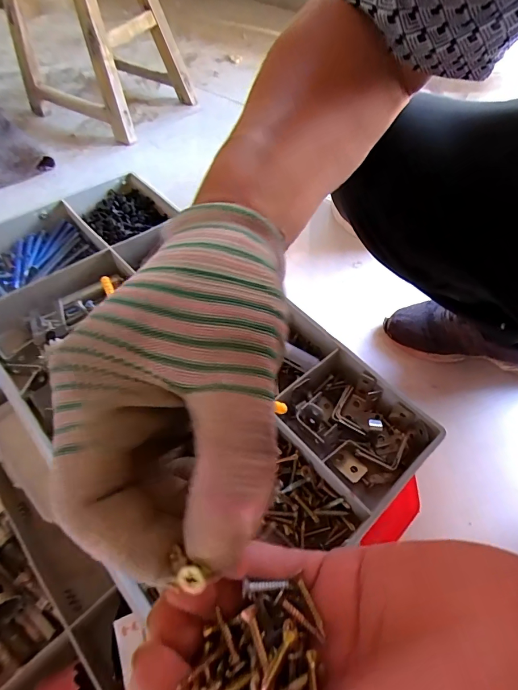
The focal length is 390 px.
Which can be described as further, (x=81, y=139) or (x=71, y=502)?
(x=81, y=139)

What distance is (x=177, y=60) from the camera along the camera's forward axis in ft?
3.496

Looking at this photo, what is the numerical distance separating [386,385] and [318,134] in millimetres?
180

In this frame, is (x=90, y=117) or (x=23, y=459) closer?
(x=23, y=459)

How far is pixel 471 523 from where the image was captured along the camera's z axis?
486 mm

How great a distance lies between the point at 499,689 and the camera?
10.3cm

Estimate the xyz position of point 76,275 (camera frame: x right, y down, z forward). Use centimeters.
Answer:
(-15.9, -6.4, 36.9)

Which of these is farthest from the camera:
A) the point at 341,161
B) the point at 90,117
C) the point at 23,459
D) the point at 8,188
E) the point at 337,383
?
the point at 90,117

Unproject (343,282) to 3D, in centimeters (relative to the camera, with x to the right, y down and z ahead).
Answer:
(17.6, -13.0, 76.2)

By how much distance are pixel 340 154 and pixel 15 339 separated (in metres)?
0.310

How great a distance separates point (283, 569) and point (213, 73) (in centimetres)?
148.2

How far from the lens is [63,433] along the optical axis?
0.135m

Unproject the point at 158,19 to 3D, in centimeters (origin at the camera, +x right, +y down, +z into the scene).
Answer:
(-25.0, -84.5, 100.6)

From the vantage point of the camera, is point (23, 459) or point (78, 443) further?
point (23, 459)

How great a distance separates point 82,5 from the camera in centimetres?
82.8

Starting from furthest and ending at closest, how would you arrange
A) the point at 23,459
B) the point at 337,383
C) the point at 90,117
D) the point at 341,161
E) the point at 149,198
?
1. the point at 90,117
2. the point at 149,198
3. the point at 23,459
4. the point at 337,383
5. the point at 341,161

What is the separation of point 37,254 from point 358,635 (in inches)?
16.22

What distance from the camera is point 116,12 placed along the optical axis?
1.530 meters

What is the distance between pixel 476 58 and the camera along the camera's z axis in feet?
0.793

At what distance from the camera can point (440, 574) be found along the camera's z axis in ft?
0.445

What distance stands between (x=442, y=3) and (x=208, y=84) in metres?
1.206

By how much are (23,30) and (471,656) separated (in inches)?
51.50

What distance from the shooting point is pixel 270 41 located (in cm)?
138.1
